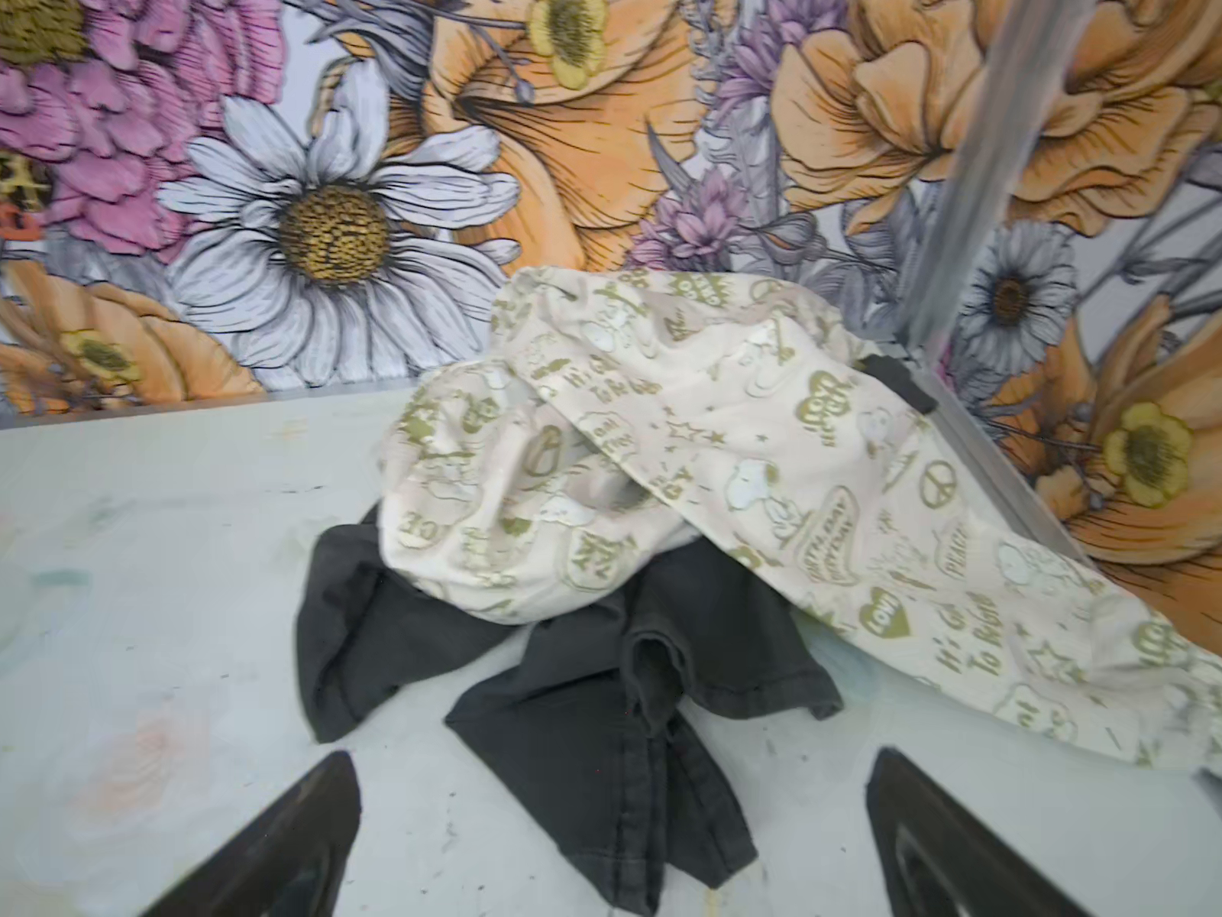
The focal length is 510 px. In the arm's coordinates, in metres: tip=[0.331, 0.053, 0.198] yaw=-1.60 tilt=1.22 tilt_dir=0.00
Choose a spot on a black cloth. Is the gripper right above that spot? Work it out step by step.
Black cloth: pixel (577, 727)
Spot straight below the gripper: (636, 912)
Gap right in the image: about -0.027 m
Gap up in the image: about 0.067 m
Image right, in the arm's axes = (cos(yaw), sin(yaw)) = (cos(-1.60), sin(-1.60)) = (-0.029, -1.000)
Image up, in the arm's axes = (-sin(yaw), cos(yaw)) = (1.000, -0.029)
Move = gap right * image right + gap up * image up = -0.027 * (-0.029, -1.000) + 0.067 * (1.000, -0.029) = (0.068, 0.025) m
Goal = tip + move = (0.331, 0.053) + (0.068, 0.025) = (0.399, 0.078) m
Distance to move = sqrt(0.068^2 + 0.025^2) = 0.072 m
Lined up (within 0.02 m)? 0.072 >= 0.02, so no
